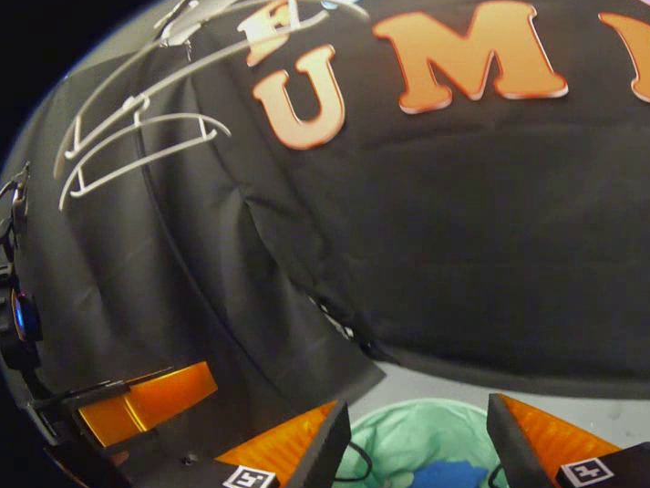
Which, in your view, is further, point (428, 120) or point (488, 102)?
point (428, 120)

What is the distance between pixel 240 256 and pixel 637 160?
116.7cm

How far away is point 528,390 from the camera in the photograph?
697 millimetres

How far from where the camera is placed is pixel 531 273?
0.57 metres

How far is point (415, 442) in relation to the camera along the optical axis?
500 mm

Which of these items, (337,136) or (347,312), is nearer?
(337,136)

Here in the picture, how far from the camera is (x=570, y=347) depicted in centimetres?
56.2

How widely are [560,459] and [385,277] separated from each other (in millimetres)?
837

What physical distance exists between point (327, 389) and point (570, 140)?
3.749 ft

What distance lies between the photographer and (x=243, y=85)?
0.85 meters

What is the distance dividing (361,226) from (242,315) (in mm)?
533

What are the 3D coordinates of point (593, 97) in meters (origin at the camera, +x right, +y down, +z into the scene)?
(0.469, -0.367, 0.318)

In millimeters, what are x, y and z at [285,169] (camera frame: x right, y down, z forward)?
(-140, -278, 936)

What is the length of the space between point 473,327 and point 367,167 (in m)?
0.61

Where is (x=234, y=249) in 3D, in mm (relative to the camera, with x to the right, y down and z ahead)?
(-323, 13, 1004)

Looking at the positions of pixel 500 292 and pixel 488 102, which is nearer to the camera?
pixel 488 102

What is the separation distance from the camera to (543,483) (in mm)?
39

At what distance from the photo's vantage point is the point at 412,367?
3.236 ft

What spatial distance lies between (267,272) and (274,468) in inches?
39.78

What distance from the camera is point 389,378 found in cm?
100.4

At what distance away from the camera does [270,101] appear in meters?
0.82
